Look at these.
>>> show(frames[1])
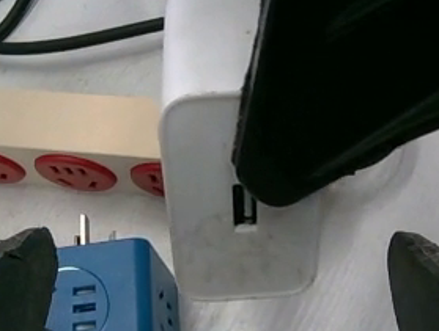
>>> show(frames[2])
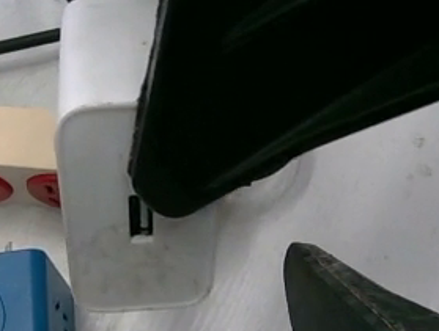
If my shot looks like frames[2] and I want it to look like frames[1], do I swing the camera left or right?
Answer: left
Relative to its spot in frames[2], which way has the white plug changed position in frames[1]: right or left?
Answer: right
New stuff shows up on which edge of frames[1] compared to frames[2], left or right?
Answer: left
